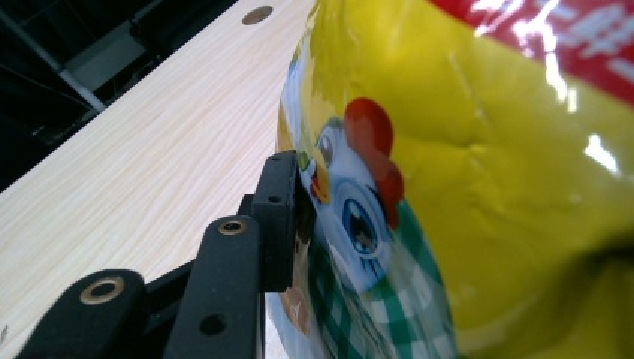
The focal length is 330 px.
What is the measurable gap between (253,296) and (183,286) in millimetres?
25

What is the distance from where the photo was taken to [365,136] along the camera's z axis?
0.065 m

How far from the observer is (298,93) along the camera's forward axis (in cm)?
9.3

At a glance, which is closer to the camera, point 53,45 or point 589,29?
point 589,29

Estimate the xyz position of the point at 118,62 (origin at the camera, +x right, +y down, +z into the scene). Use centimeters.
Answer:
(-87.8, -52.3, 143.1)

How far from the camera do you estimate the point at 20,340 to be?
25.4cm

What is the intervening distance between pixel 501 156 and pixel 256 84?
0.350 meters

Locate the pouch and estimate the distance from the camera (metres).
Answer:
(479, 172), 0.049 metres

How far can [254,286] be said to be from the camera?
0.060 meters

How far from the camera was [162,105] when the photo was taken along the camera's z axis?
40.6 centimetres

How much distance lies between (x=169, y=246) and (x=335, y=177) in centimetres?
23.2

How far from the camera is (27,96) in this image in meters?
1.493

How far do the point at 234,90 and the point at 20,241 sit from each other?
27.0 centimetres

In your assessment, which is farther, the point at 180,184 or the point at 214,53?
the point at 214,53

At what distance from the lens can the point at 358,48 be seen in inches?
2.54

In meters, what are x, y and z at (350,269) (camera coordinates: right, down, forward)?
(0.008, 0.021, 0.076)

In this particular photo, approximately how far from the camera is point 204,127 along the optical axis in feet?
1.143

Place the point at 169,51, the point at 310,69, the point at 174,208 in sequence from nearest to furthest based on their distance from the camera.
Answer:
the point at 310,69, the point at 174,208, the point at 169,51
